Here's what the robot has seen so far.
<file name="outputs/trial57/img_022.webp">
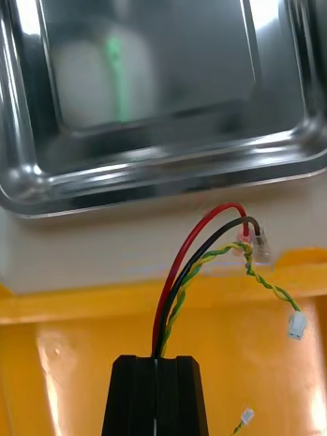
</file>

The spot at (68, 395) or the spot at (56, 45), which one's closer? Between the spot at (56, 45) and the spot at (68, 395), the lens is nearest to the spot at (56, 45).
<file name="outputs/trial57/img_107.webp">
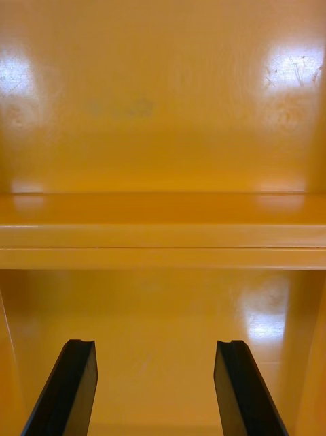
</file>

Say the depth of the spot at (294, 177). Measured from the camera, the spot at (294, 177) is 21.6 centimetres away.
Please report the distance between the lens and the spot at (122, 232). In this image, the depth of the spot at (122, 232) is roughly 16.3 centimetres.
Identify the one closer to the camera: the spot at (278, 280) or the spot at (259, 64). Out of the spot at (278, 280) and the spot at (259, 64), closest to the camera is the spot at (259, 64).
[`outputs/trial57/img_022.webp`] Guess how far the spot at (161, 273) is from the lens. By my estimate, the spot at (161, 273) is 28.4 centimetres from the camera.
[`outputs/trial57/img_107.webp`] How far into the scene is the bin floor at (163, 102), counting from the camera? In camera coordinates, the bin floor at (163, 102) has a depth of 20.1 centimetres.
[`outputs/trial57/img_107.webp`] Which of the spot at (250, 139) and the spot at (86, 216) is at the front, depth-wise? In the comparison between the spot at (250, 139) and the spot at (86, 216), the closer to the camera is the spot at (86, 216).
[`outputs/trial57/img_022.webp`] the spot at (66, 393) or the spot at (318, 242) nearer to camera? For the spot at (66, 393) versus the spot at (318, 242), closer to the camera is the spot at (318, 242).
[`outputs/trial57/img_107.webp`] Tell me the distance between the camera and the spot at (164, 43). Looking through the camera, the spot at (164, 43) is about 18.9 centimetres away.
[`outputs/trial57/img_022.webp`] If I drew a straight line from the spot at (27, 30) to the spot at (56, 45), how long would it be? The spot at (27, 30) and the spot at (56, 45) are 2.7 centimetres apart.
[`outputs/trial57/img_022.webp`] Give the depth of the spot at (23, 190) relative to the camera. The distance from the camera to the spot at (23, 190) is 27.9 centimetres.
